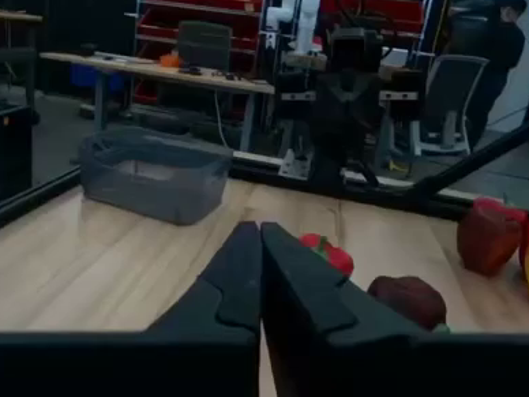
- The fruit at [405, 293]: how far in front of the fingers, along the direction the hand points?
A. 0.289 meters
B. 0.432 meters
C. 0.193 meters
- C.
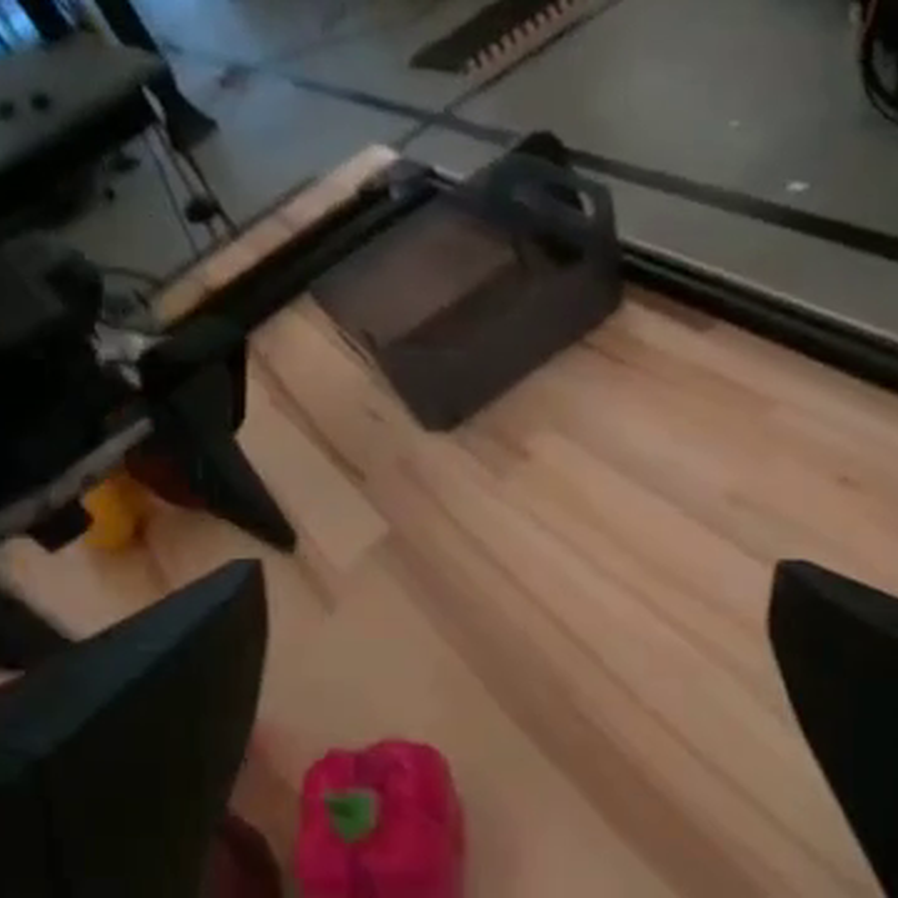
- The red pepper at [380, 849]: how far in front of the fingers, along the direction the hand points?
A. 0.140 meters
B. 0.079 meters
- A.
